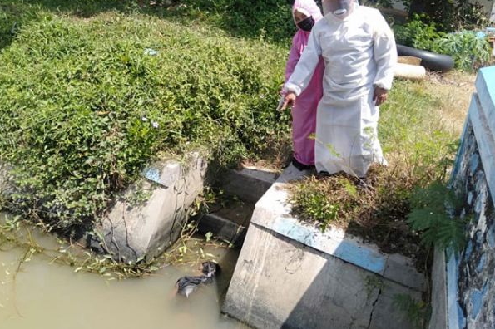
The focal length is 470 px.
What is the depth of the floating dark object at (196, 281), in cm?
369.0
